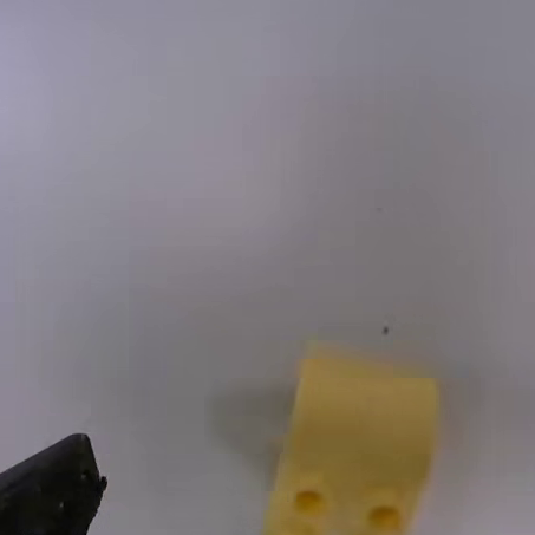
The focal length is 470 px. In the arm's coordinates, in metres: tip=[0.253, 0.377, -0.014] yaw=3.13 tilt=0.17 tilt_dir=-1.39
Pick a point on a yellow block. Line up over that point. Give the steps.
Yellow block: at (356, 457)
Going straight down, the gripper lands at: (322, 458)
Gap right in the image ~ 0.007 m
Gap up in the image ~ 0.002 m
Image right, in the arm's axes = (cos(yaw), sin(yaw)) = (cos(3.13), sin(3.13)) = (-1.000, 0.012)
Image up, in the arm's axes = (-sin(yaw), cos(yaw)) = (-0.012, -1.000)
Move = gap right * image right + gap up * image up = 0.007 * (-1.000, 0.012) + 0.002 * (-0.012, -1.000) = (-0.007, -0.002) m
New position = tip + move = (0.253, 0.377) + (-0.007, -0.002) = (0.246, 0.375) m
Distance to move = sqrt((-0.007)**2 + (-0.002)**2) = 0.007 m
Lined up before moving (within 0.02 m)? 0.007 < 0.02, so yes
